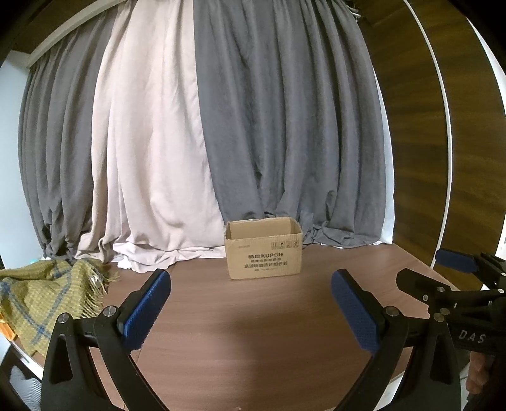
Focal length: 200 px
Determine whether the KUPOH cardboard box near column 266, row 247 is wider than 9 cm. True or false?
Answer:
True
